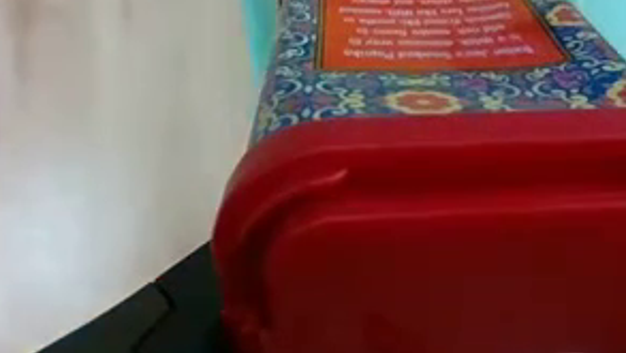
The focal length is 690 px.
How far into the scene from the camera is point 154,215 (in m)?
0.301

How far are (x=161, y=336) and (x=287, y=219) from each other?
17mm

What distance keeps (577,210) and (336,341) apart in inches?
1.01

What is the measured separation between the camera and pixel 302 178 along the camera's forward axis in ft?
0.200

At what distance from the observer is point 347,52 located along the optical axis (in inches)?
3.11

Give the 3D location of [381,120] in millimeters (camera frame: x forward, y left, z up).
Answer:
(65, -6, 5)

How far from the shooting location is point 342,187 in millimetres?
61

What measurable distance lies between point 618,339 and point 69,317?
0.856 feet

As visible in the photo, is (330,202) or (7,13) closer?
(330,202)

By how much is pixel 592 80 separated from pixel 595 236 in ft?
0.060

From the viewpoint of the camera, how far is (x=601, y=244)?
6.2cm

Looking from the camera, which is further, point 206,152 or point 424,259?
point 206,152

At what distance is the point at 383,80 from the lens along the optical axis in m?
0.072

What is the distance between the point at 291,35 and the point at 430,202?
3.4 centimetres

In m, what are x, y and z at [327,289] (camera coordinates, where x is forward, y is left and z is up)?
(0.065, -0.002, -0.010)

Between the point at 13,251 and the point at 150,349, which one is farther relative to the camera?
the point at 13,251

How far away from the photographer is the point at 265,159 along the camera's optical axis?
63 millimetres

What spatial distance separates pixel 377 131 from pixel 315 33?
2.7cm

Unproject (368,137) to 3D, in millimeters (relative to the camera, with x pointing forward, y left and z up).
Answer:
(62, -5, 3)

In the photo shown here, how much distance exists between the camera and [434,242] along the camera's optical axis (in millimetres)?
62

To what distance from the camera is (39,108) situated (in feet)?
0.972
